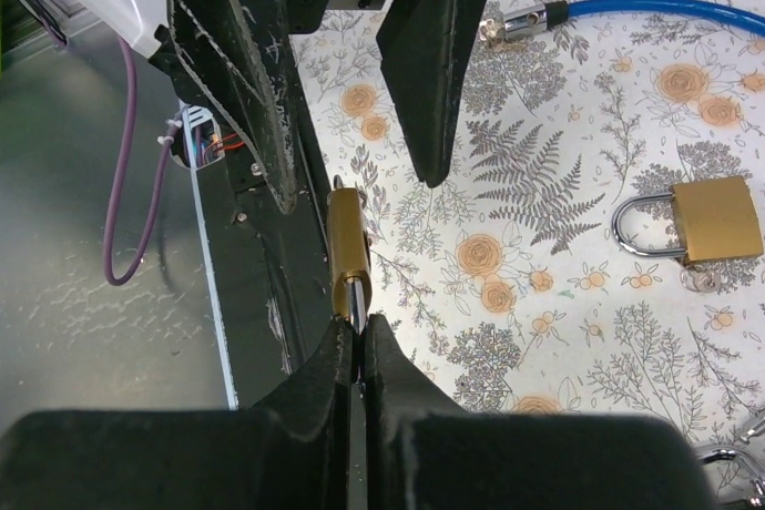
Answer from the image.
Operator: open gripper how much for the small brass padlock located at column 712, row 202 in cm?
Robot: approximately 6.6 cm
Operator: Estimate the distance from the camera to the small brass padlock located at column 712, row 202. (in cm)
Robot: approximately 37.5 cm
